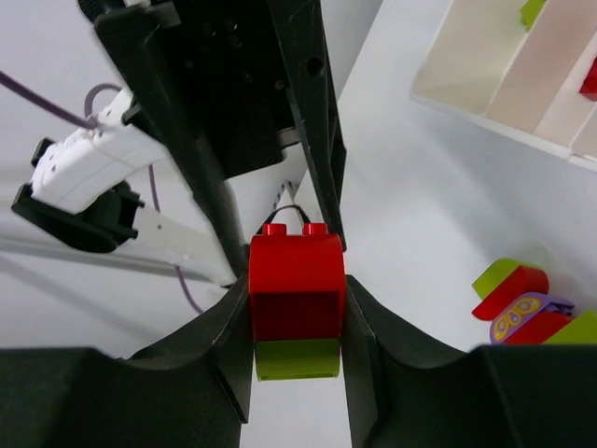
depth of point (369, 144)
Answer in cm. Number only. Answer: 61.5
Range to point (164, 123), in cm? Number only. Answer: 15.6
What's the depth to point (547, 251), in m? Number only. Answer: 0.312
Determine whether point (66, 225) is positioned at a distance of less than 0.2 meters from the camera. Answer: no
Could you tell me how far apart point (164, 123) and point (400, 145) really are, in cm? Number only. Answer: 43.5
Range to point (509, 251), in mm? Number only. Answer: 344
